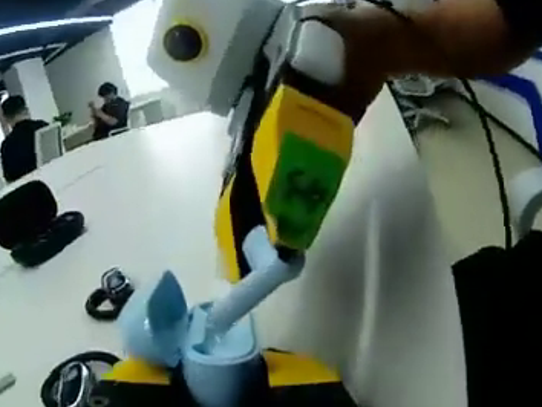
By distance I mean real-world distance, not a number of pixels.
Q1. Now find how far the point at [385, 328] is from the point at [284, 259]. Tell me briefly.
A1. About 7.8 centimetres, straight-line.

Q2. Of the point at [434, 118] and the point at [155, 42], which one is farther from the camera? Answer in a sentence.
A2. The point at [434, 118] is more distant.

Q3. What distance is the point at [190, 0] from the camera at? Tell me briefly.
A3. Roughly 14.7 centimetres from the viewpoint.

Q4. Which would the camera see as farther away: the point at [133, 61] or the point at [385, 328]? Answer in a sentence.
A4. It's the point at [133, 61].

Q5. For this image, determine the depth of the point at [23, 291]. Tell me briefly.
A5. 20.5 centimetres from the camera.

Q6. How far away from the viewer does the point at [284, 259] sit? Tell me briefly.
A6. Roughly 7.9 centimetres.

